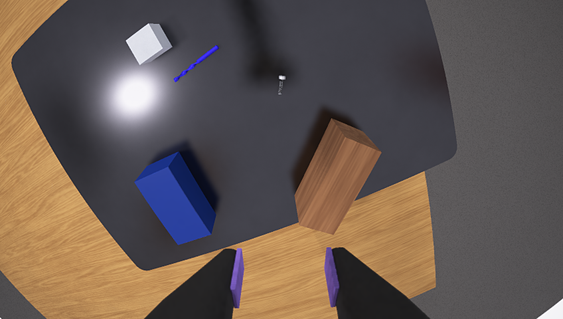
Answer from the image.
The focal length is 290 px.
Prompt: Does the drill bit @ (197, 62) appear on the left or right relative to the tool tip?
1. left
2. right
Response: 1

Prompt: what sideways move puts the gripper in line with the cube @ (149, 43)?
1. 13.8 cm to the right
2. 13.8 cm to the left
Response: 2

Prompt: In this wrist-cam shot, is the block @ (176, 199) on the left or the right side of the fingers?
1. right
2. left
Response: 2

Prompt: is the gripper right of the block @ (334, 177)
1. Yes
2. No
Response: 2

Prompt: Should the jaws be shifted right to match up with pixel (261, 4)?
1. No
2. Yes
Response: 1

